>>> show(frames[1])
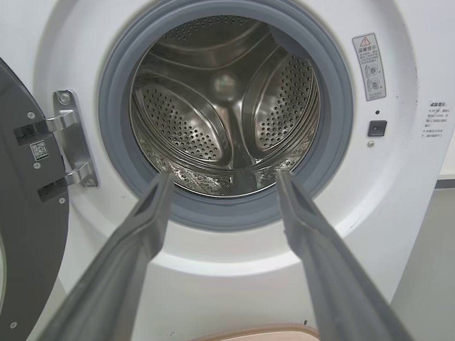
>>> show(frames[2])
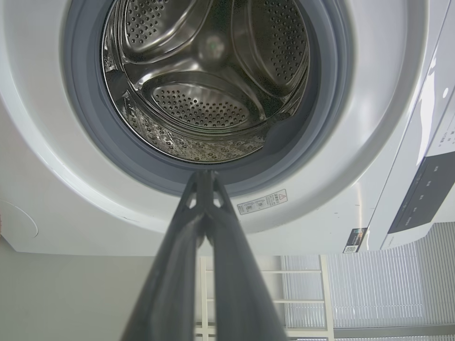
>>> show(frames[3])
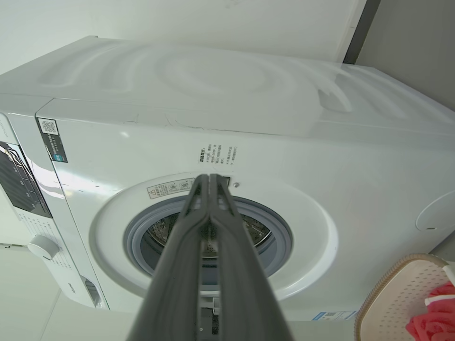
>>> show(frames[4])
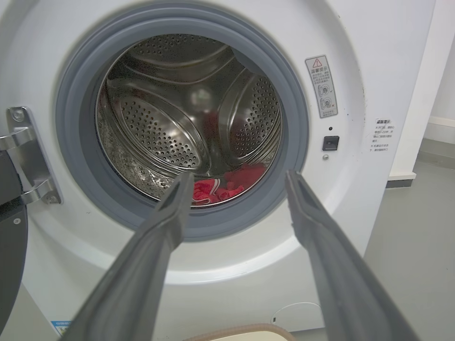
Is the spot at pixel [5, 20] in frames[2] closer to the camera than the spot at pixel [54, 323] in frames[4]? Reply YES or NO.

YES

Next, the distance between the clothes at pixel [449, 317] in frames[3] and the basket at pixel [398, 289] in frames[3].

8.6 centimetres

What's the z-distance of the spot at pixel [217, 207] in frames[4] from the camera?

44.9 centimetres

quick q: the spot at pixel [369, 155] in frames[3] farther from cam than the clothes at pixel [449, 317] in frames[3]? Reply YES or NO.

NO

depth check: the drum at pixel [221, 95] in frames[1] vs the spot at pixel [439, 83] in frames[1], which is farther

the drum at pixel [221, 95] in frames[1]

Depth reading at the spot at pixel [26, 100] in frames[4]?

28.9 centimetres

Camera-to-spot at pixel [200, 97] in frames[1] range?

70.3 centimetres

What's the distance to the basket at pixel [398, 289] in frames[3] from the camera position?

46.9 centimetres

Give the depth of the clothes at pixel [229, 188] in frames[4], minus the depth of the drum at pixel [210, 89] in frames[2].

-13.5 centimetres

